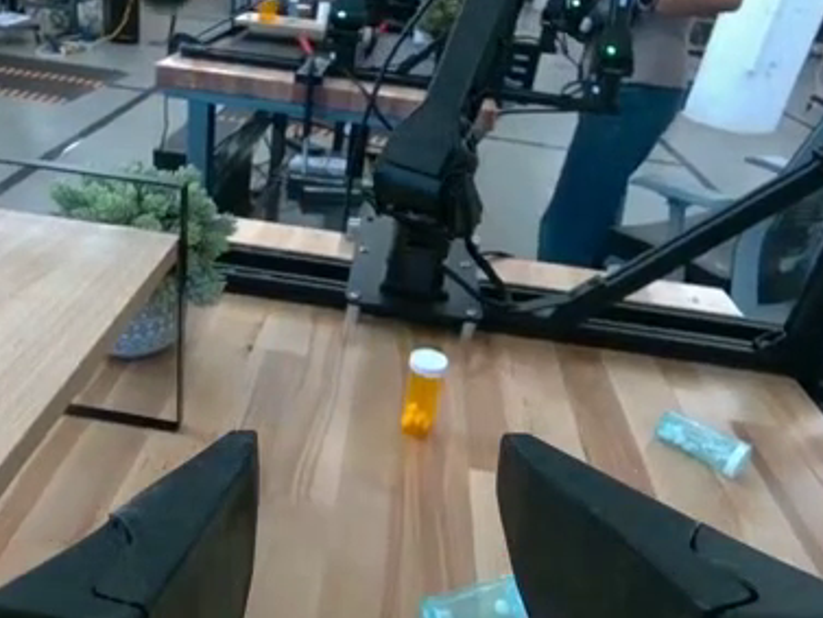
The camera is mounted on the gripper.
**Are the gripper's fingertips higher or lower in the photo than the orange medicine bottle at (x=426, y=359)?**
lower

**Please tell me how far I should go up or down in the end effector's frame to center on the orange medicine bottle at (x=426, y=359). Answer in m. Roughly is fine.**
down by 0.13m

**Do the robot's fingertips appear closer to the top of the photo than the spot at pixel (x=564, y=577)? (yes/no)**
yes

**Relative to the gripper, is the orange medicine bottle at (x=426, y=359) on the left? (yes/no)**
no

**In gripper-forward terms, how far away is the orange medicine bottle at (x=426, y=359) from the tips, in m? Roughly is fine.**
0.37m

